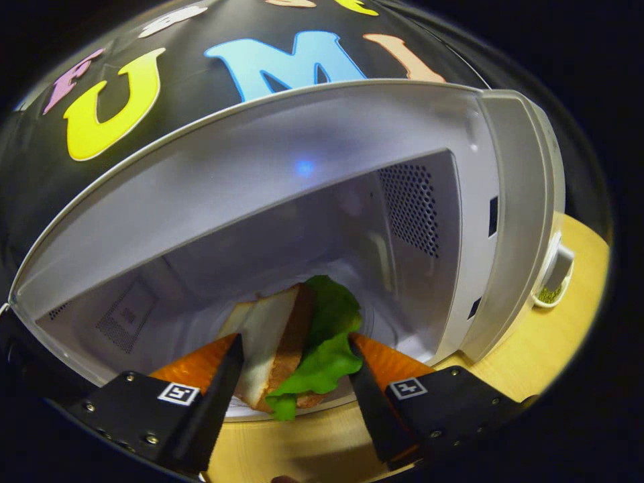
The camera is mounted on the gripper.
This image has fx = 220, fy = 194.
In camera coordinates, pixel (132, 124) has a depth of 234 mm.
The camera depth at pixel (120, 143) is 247 mm.
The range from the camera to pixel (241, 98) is 317 mm.
